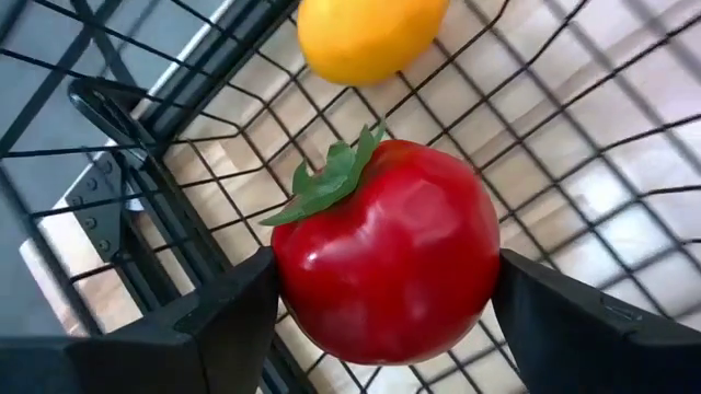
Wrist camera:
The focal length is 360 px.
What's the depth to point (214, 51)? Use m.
0.219 meters
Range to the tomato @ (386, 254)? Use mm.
84 millimeters
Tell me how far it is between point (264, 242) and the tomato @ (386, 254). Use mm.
169 millimeters
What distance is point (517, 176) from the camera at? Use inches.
7.3 inches
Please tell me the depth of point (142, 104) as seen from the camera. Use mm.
238 millimeters
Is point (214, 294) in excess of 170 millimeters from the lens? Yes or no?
no
